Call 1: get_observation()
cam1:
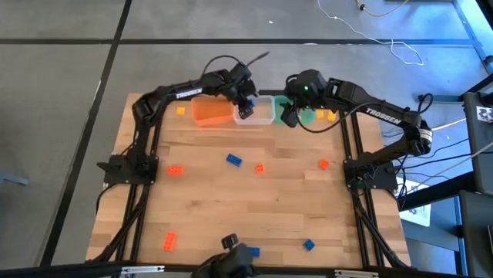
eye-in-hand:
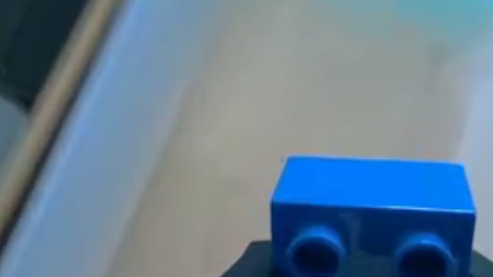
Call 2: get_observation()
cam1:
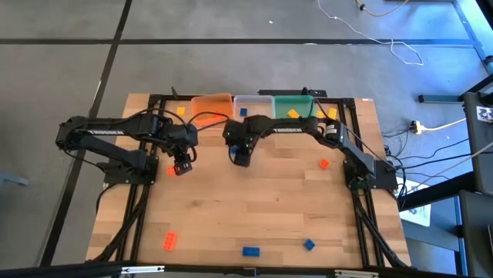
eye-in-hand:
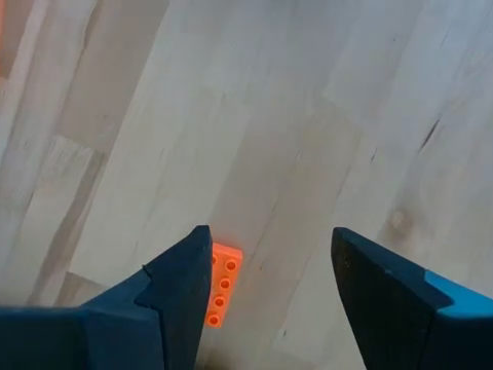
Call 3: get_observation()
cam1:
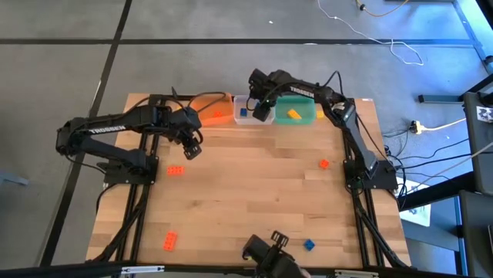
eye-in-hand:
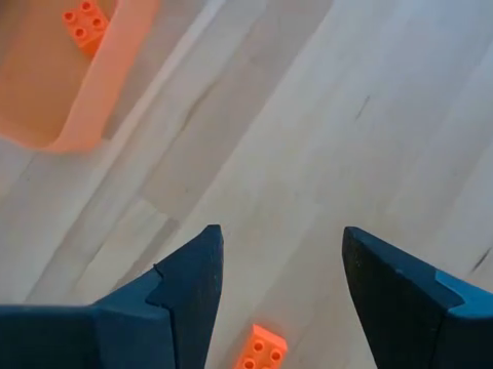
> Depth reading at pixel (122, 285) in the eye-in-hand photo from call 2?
It's roughly 6.8 centimeters from the lens.
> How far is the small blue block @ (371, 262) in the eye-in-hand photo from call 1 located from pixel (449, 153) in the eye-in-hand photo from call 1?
approx 15.7 centimeters
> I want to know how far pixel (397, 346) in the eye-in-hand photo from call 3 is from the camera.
Around 7.2 centimeters.
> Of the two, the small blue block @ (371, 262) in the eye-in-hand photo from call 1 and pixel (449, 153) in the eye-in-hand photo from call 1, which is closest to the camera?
The nearer one is the small blue block @ (371, 262) in the eye-in-hand photo from call 1.
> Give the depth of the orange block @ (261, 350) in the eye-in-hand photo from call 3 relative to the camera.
It's 26.8 centimeters away.
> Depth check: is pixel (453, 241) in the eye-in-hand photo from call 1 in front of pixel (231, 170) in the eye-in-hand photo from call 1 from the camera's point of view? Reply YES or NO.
YES
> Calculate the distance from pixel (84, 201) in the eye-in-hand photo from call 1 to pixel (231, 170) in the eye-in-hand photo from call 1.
Approximately 5.7 centimeters.
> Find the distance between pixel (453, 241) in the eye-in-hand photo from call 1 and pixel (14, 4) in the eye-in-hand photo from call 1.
Close to 68.8 centimeters.
